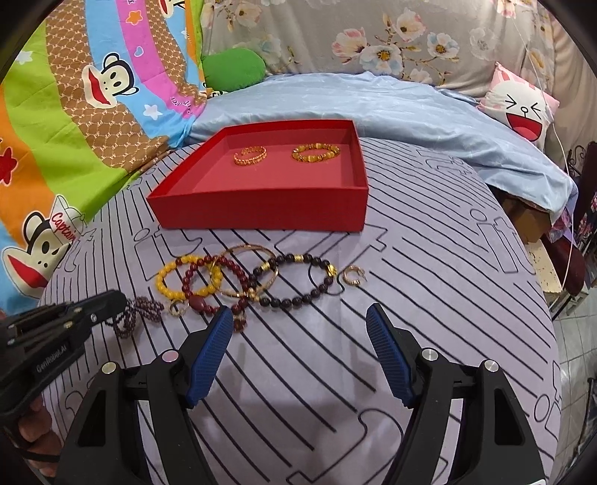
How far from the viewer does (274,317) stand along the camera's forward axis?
6.76 inches

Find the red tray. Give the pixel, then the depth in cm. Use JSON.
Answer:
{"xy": [261, 215], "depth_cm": 22.0}

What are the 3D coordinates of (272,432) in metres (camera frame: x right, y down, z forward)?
(-0.017, 0.114, 0.113)

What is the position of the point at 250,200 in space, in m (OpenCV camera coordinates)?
(-0.046, -0.047, 0.207)

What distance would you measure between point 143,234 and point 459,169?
1.666 feet

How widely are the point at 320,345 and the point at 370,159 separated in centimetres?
29.2

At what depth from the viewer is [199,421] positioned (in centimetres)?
11.6

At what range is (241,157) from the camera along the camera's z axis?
374mm

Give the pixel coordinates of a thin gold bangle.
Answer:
[248, 274]

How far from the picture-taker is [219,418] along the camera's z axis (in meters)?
0.119

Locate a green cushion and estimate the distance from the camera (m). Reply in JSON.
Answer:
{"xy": [233, 69], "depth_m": 0.827}

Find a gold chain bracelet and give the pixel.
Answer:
[250,155]

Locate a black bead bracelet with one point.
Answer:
[299, 280]

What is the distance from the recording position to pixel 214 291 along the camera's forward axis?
190mm

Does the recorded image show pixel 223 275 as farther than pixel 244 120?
No

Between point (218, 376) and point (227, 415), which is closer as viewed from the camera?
point (227, 415)

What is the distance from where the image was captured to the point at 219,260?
0.209 m

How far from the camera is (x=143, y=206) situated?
0.307 metres

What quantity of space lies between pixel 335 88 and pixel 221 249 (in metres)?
0.781

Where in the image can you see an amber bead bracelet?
(315, 153)

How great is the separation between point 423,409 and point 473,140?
1.903ft

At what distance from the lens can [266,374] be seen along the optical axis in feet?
0.463

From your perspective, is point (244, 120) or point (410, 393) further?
point (244, 120)
